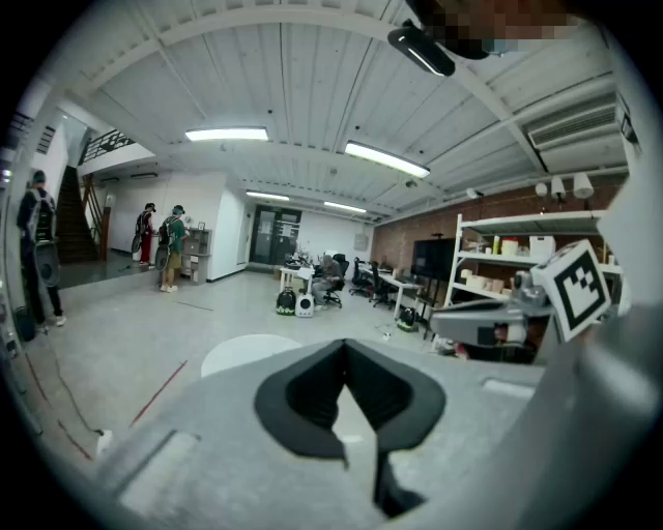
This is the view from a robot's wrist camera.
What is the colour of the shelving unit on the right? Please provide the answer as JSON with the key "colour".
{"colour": "white"}
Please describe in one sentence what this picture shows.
The picture shows a wide-angle view of a spacious indoor workspace with several people, desks, office chairs and a shelving unit, with a dark gripper in the foreground.
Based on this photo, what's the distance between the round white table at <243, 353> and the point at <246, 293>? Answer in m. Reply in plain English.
It's about 3.00 meters.
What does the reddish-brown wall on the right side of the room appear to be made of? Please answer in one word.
Brick
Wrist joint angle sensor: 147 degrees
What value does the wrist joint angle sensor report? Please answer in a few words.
147 degrees
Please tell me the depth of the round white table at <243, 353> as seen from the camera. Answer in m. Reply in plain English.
That's 0.60 meters.
